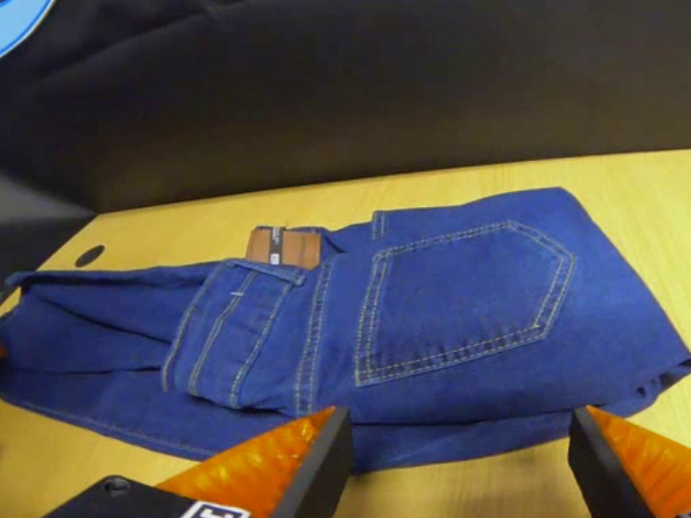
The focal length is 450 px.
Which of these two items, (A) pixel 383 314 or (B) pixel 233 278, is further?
(B) pixel 233 278

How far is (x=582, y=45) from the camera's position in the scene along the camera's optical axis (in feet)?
0.959

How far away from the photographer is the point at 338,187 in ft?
1.575

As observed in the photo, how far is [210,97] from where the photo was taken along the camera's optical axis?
416mm

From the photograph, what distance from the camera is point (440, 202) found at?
39.5 cm

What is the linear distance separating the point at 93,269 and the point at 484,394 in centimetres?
49.4

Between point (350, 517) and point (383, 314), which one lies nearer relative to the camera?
point (350, 517)

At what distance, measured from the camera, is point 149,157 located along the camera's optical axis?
1.663 feet

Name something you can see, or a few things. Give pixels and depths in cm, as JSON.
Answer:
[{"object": "blue jeans", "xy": [447, 315], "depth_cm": 22.7}]

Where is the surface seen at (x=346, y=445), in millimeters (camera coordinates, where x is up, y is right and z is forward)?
(-75, -3, 144)

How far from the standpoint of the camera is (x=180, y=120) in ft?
1.471

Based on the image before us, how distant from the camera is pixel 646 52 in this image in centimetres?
27.7

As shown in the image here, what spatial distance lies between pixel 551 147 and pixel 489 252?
0.214 m

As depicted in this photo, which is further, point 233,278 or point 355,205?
point 355,205

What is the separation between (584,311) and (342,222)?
259 millimetres

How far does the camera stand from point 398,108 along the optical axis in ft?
1.274

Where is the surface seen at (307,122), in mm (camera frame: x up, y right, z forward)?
(154, -43, 422)

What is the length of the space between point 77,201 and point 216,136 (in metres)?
0.340
